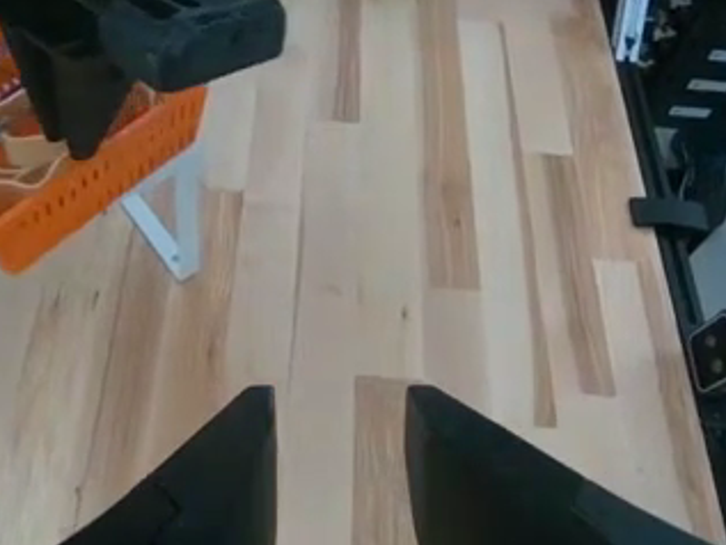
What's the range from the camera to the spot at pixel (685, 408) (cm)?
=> 52.7
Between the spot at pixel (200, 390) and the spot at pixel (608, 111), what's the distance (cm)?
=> 43.7
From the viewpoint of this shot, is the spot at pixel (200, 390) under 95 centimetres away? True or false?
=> true
